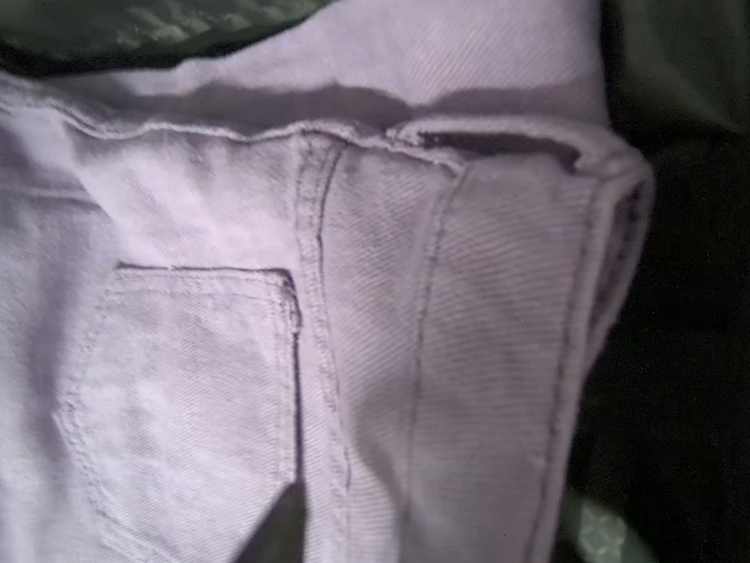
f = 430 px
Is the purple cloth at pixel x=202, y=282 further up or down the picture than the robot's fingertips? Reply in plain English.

In the picture, the purple cloth at pixel x=202, y=282 appears further up.

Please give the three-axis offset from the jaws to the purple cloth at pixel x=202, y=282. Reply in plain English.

Roughly 66 mm to the left, 16 mm up and 65 mm forward.

